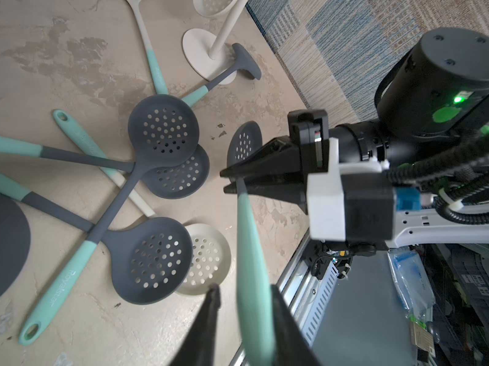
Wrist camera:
Right now, the teal handle at x=54, y=298 is 25.0 centimetres from the gripper tips.
